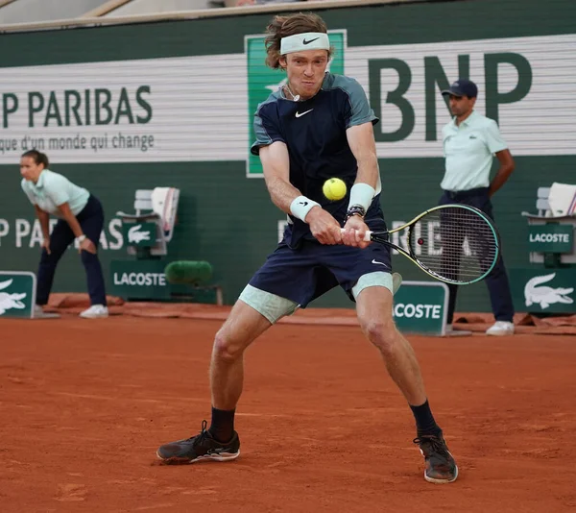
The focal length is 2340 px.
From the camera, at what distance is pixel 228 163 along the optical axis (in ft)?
83.6

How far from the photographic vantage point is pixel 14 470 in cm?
1024

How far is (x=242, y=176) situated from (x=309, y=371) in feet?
29.2

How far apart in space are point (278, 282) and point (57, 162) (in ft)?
57.4

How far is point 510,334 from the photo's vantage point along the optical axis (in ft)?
67.2

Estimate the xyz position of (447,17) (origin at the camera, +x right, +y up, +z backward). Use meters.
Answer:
(1.57, 2.35, -23.05)

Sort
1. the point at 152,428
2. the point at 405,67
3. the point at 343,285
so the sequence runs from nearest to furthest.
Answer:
the point at 343,285 → the point at 152,428 → the point at 405,67

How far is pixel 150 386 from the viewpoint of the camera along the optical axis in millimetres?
15320

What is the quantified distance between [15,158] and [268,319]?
1807 cm

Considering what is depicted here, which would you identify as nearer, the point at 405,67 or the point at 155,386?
the point at 155,386

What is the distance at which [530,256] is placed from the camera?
72.4 feet

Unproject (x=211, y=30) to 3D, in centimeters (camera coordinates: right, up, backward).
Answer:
(-83, 245, -2536)

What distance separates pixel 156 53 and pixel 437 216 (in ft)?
48.0

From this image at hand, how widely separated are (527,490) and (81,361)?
346 inches

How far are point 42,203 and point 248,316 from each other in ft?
43.9

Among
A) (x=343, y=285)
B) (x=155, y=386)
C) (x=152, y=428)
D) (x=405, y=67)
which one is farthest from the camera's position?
(x=405, y=67)

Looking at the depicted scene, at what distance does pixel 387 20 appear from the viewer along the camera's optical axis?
2361 centimetres

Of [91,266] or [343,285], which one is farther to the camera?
[91,266]

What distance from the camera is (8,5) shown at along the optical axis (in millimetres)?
30250

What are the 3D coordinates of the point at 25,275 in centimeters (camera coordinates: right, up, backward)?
(-267, -19, -2383)

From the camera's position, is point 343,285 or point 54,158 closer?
point 343,285

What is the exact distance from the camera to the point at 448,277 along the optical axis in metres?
12.4

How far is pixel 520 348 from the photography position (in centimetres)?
1872
